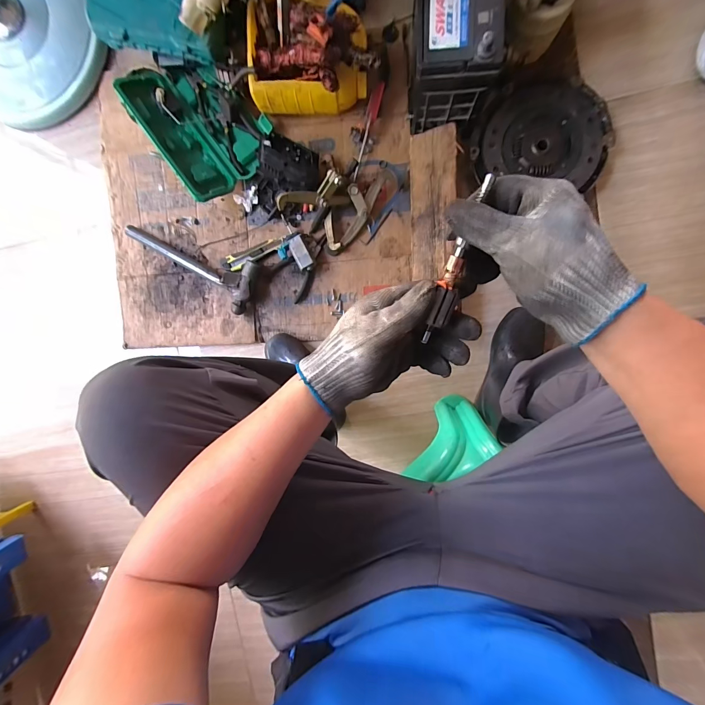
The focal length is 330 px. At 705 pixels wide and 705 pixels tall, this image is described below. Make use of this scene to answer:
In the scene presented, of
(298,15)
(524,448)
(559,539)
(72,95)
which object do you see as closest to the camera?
(559,539)

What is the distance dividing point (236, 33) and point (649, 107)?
0.834 meters

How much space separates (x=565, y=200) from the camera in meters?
0.226

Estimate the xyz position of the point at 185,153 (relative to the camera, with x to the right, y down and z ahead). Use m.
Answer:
(-0.347, -0.415, 0.694)

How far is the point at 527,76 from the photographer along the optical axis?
62.2 centimetres

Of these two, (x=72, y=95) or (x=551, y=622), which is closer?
(x=551, y=622)

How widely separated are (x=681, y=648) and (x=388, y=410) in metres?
0.778

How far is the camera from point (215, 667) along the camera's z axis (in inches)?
28.76

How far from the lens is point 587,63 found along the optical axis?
2.132ft

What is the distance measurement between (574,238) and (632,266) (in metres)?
0.640

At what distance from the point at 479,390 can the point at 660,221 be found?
18.92 inches

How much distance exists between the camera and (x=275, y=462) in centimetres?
28.5

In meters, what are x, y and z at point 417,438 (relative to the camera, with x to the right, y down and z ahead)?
(0.148, 0.196, 0.758)

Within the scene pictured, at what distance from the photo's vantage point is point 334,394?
0.291 m

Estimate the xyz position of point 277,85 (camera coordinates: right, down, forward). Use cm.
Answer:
(-14.0, -49.7, 62.1)

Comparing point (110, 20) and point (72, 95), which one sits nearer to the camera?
point (110, 20)

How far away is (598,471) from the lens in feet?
1.094

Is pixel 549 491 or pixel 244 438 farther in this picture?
pixel 549 491

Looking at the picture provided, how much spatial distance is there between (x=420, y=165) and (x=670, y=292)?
570mm

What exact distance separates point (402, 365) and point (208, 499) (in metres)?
0.205

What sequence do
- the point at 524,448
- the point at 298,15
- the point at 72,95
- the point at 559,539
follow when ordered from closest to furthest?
1. the point at 559,539
2. the point at 524,448
3. the point at 298,15
4. the point at 72,95

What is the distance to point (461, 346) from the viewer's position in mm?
300

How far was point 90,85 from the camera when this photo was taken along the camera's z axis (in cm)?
81.7
